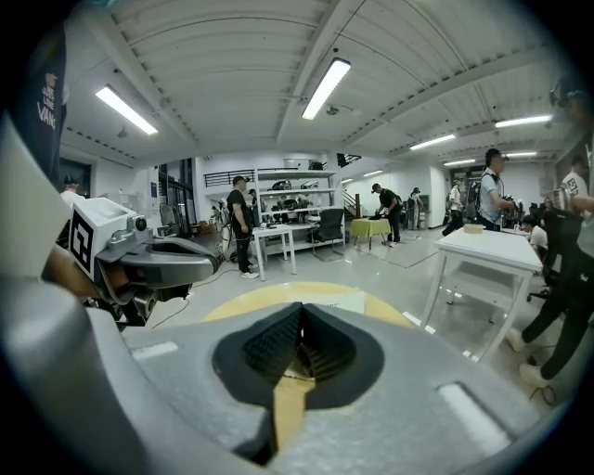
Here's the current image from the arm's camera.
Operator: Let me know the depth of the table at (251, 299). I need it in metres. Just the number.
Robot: 0.47
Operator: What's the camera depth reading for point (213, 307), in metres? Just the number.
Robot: 1.48
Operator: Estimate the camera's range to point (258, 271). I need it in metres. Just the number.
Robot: 2.37
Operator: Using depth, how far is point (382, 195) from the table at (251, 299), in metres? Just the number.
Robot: 3.59
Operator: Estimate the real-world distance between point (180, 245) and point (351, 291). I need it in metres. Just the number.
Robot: 0.49
